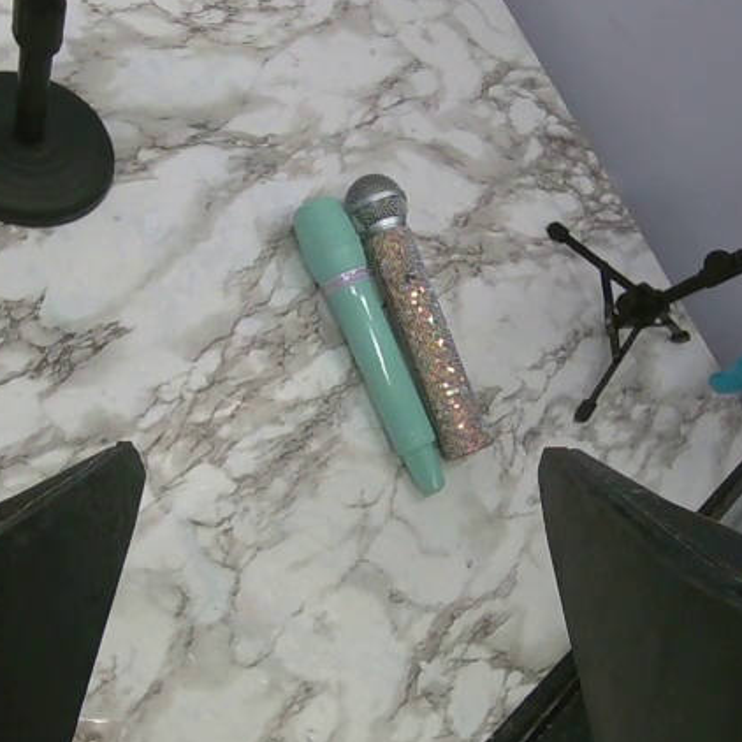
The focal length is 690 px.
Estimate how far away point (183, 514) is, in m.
0.439
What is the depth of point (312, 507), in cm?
48.2
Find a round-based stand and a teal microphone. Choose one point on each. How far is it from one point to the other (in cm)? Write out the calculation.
Round-based stand: at (43, 185), depth ≈ 44.3 cm
Teal microphone: at (331, 248), depth ≈ 50.8 cm
Offset across the image ≈ 18.5 cm
Depth offset = 50.8 - 44.3 = 6.5 cm
Total distance = √(offset across the image² + depth offset²) = √(18.5² + 6.5²) = 19.6 cm
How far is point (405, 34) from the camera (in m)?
0.672
